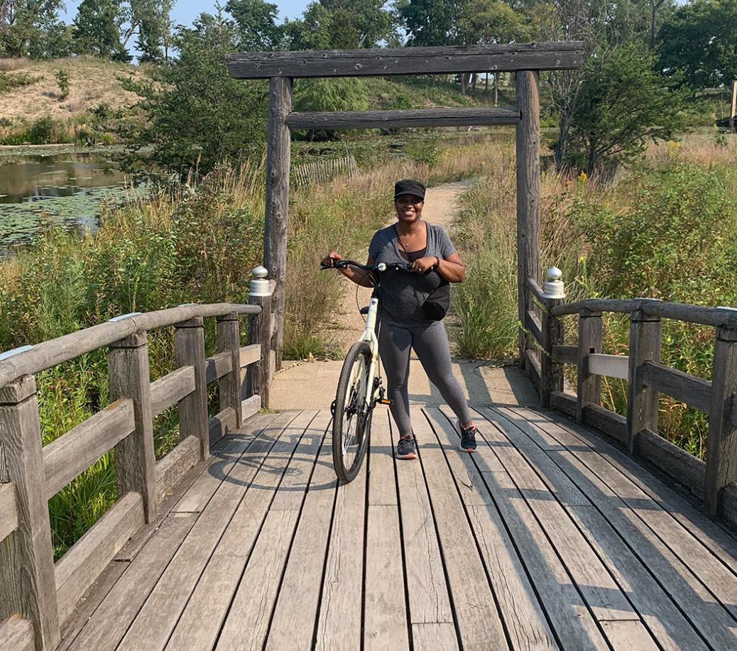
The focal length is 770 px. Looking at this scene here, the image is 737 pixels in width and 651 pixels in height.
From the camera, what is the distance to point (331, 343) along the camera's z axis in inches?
350

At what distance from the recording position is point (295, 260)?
30.6ft

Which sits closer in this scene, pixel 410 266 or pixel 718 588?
pixel 718 588

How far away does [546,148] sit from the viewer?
75.9ft

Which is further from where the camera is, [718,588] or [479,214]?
[479,214]

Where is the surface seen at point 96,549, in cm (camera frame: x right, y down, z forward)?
(-101, 84, 291)

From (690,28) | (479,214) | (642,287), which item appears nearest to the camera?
(642,287)

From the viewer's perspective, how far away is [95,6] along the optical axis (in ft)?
255

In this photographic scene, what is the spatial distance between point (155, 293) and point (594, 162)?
12.6 meters

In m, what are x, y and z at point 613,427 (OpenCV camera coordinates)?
(1.53, 0.64, 4.83)

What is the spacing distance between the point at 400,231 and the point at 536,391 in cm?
364

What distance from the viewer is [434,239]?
13.5 feet

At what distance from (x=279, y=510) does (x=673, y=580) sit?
1720 mm

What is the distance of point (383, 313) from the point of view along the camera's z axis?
4218mm

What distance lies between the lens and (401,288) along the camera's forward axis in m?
4.08

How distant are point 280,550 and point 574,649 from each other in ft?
4.13

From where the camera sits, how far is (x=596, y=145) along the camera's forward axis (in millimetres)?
17268

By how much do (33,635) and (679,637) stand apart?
2.02 metres

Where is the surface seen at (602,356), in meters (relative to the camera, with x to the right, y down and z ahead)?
(1.53, 0.20, 5.01)

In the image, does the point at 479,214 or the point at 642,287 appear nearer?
the point at 642,287

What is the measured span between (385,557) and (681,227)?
5.81 m

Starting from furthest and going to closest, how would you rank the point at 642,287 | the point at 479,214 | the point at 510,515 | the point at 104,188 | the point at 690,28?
the point at 690,28 > the point at 104,188 > the point at 479,214 > the point at 642,287 > the point at 510,515

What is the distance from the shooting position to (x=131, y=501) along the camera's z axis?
3289 mm
